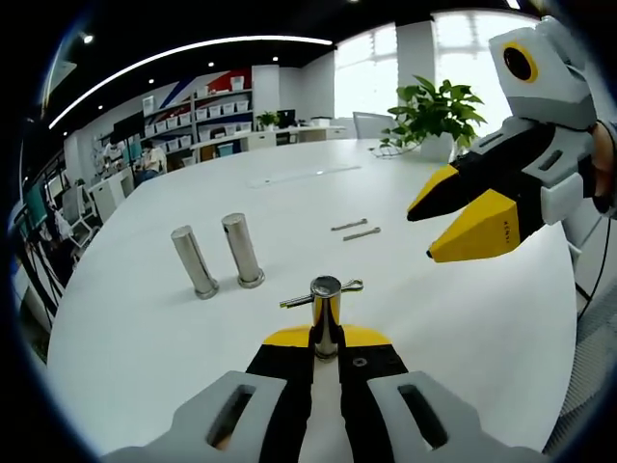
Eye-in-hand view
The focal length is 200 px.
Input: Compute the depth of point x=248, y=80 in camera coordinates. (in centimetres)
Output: Looks like 388.3 centimetres.
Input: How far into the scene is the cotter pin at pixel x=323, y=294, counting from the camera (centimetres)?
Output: Roughly 8.5 centimetres.
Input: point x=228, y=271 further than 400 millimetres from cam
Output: No.
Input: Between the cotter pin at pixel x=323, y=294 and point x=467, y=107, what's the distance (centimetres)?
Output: About 85.8 centimetres.
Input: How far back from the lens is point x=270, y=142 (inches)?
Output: It's roughly 99.8 inches from the lens.
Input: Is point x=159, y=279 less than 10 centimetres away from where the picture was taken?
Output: No.
